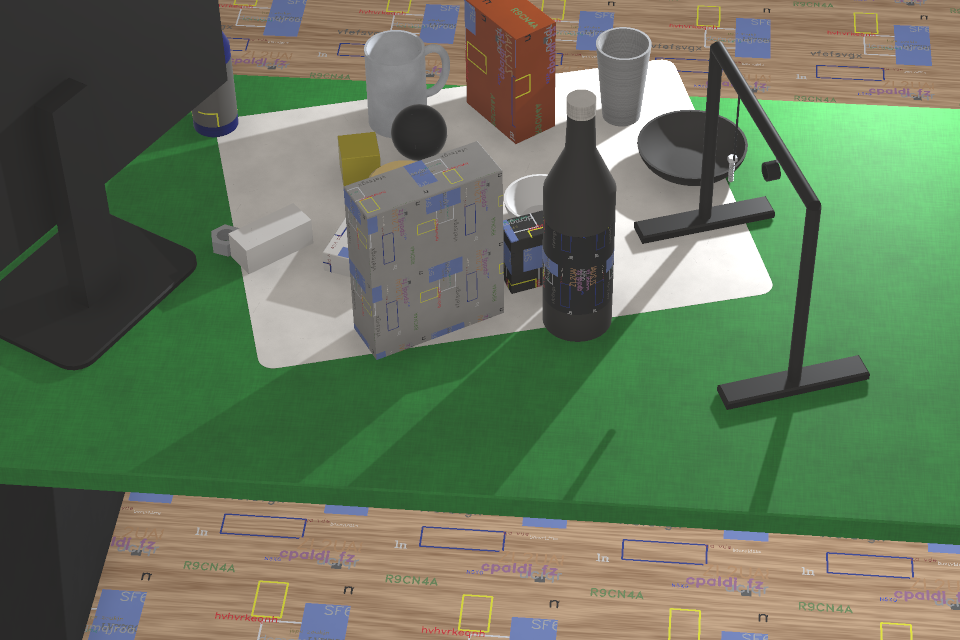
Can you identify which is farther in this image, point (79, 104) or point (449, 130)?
point (449, 130)

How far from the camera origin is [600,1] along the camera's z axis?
13.571 ft

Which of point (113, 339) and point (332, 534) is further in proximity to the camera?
point (332, 534)

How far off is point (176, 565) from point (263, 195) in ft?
2.583

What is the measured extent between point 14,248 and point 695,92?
74.15 inches

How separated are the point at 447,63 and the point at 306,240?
30.8cm

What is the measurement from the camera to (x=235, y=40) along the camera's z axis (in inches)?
159.98

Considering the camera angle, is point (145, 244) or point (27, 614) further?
point (27, 614)

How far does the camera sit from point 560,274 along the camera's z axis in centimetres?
230.7

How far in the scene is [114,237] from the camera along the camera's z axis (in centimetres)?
248.9

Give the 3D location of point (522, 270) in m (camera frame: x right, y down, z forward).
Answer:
(0.047, -0.054, 2.405)

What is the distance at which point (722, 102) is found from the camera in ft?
8.760

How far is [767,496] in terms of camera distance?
2.199 m

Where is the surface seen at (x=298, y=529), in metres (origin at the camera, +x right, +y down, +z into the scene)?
(-0.264, 0.305, 3.183)

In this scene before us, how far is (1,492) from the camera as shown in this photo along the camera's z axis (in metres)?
2.625

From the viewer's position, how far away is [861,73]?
3.960 metres

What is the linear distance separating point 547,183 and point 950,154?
593 millimetres

